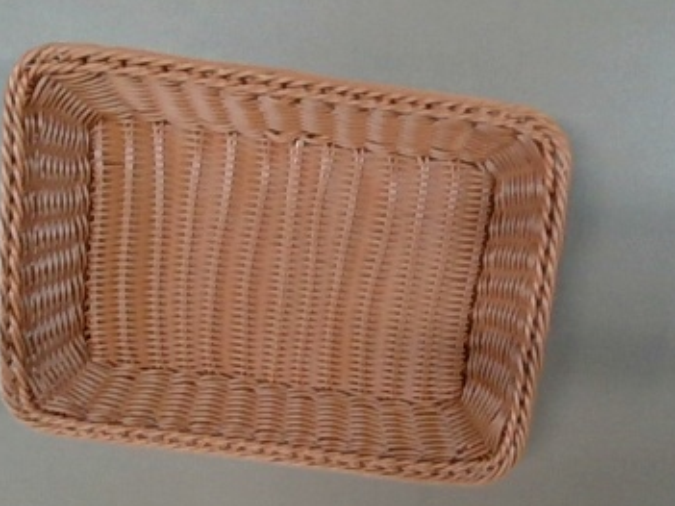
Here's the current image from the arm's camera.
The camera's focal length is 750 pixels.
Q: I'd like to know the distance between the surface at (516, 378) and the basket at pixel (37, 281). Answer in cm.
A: 31.8cm.
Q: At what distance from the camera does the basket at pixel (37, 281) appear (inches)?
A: 19.4in.
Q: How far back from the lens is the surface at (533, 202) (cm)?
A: 47.4cm.
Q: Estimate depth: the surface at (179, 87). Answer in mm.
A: 471mm.
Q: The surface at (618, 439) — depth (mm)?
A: 539mm.
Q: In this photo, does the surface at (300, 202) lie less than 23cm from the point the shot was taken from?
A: Nope.
